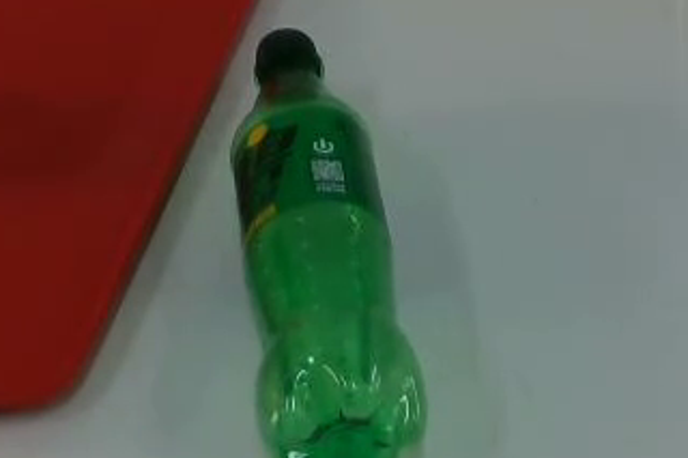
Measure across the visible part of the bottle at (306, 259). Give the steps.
Real size ≈ 5.7 cm
Edges: (245, 266), (391, 251)
Size in pixels = √((391 − 245)² + (266 − 251)²) = 147 px
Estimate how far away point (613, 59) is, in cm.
65.8
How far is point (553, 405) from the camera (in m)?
0.512
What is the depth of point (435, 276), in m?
0.560
